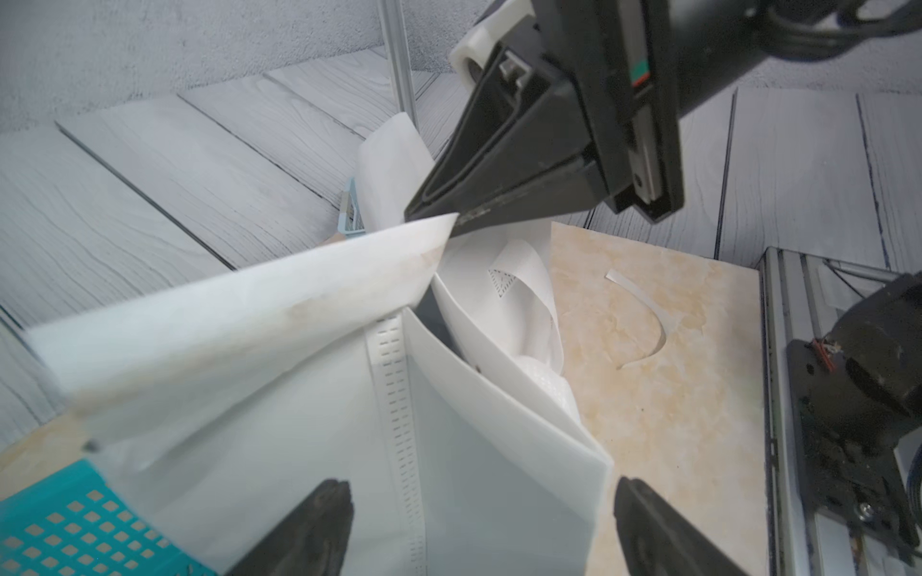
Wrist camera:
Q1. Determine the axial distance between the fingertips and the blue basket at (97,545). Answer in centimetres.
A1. 6.8 centimeters

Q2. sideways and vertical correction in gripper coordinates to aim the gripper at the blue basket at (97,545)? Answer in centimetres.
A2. 26.4 centimeters to the left / 15.8 centimeters down

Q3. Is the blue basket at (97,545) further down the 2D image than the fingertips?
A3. yes

